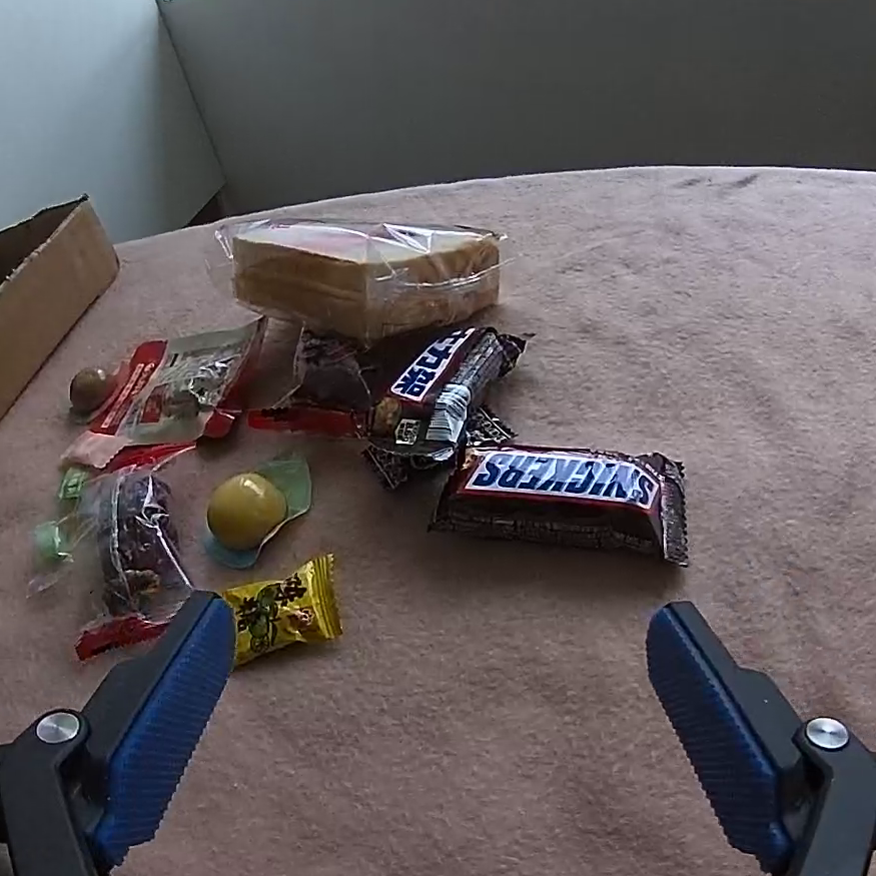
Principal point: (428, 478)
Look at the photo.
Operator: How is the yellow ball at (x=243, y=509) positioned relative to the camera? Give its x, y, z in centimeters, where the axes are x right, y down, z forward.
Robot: [-6.5, 2.4, 20.5]
